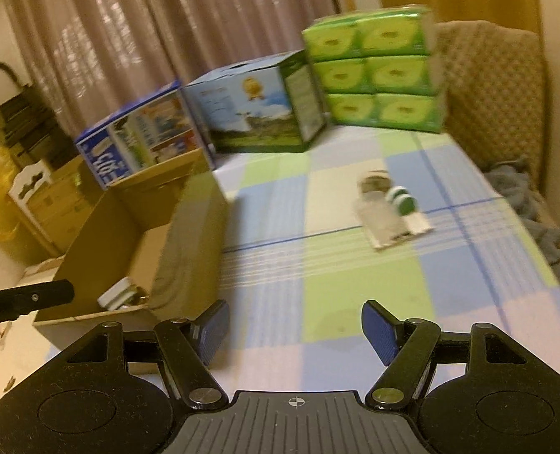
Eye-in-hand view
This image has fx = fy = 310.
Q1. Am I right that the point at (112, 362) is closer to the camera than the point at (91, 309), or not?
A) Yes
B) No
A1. A

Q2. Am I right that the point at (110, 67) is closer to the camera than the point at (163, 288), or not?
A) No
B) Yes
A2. A

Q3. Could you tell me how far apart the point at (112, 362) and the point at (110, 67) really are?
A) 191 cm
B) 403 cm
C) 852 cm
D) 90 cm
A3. A

